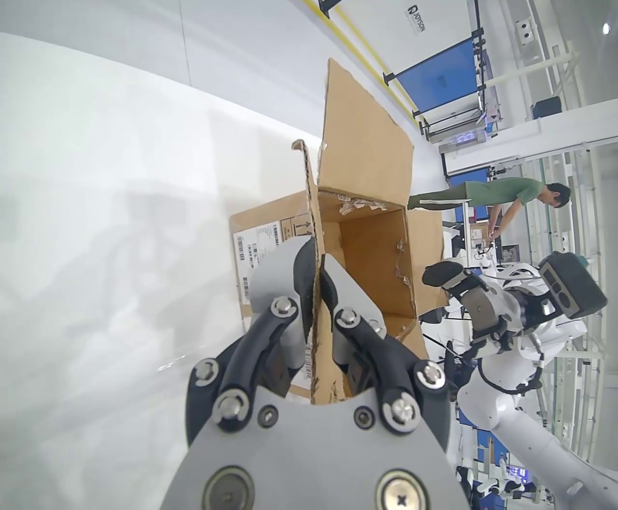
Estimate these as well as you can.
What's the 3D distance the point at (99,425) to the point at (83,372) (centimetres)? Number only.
5.4
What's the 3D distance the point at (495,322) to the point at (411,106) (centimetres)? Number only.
396.1
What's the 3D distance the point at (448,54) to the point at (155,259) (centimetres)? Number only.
343.9
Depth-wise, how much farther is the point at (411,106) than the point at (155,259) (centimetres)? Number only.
303.8
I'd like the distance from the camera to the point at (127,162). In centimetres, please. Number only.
24.7
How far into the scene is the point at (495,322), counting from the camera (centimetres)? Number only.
28.3
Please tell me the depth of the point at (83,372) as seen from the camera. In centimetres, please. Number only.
20.3
